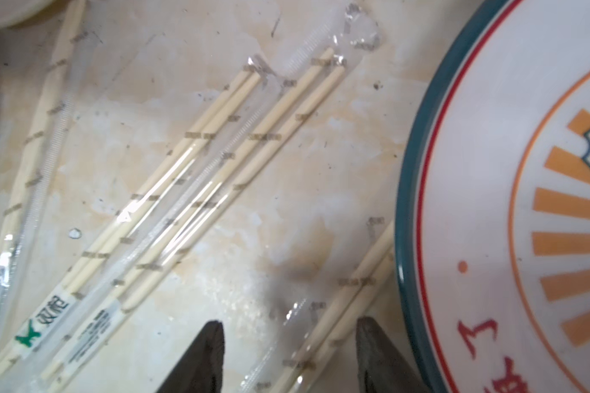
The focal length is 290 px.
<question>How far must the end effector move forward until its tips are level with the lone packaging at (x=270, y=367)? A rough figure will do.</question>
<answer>About 0.01 m.</answer>
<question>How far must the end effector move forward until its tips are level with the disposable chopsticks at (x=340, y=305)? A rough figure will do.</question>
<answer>About 0.02 m.</answer>
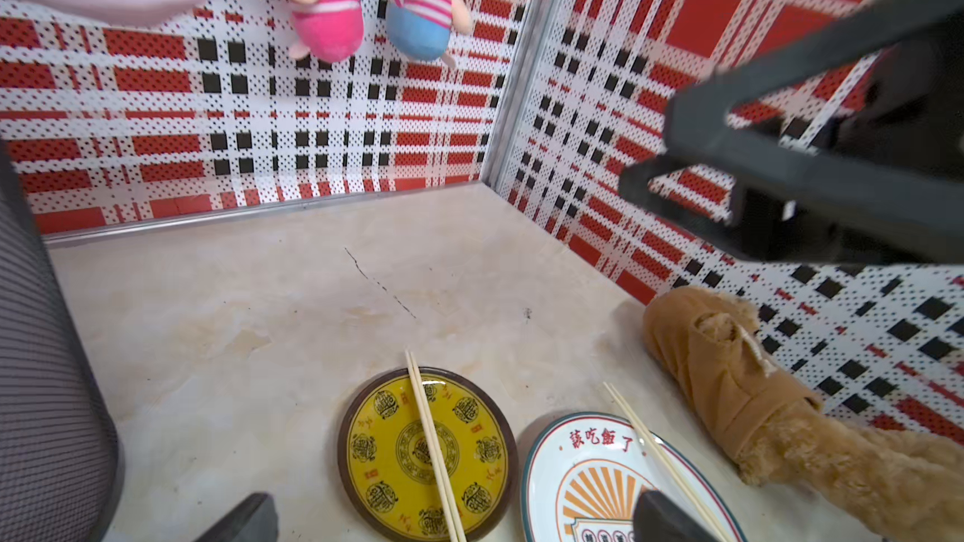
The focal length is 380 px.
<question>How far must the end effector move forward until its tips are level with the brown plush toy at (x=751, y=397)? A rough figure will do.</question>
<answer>About 0.22 m.</answer>
